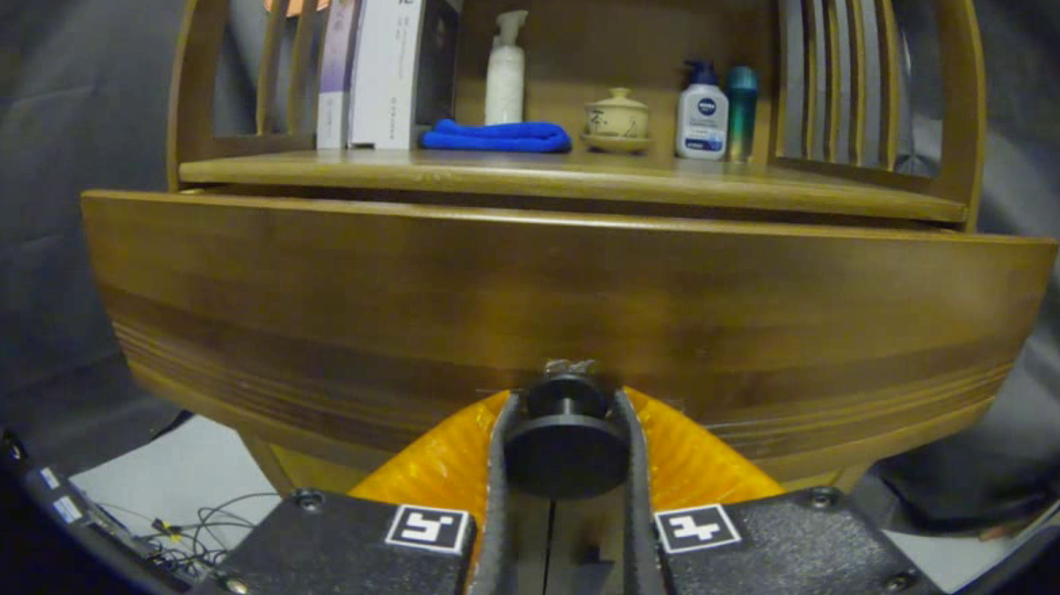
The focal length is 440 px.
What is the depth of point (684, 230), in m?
0.135
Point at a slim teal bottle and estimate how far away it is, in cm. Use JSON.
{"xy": [745, 85], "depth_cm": 51.5}
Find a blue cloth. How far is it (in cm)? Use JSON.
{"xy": [528, 137], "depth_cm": 41.7}
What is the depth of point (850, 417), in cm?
15.7
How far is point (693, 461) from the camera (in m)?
0.094
